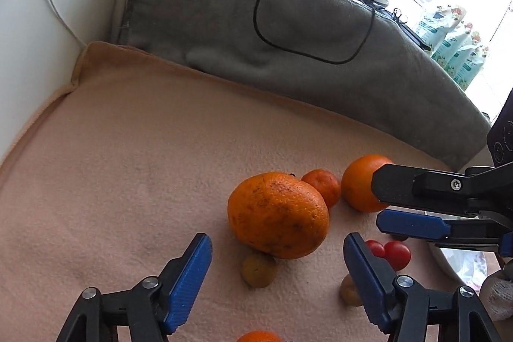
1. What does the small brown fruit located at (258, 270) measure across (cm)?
2.4
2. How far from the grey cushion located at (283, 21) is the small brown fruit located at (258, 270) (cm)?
27.4
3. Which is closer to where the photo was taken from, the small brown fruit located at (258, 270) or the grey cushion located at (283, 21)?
small brown fruit
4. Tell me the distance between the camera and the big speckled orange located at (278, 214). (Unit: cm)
13.1
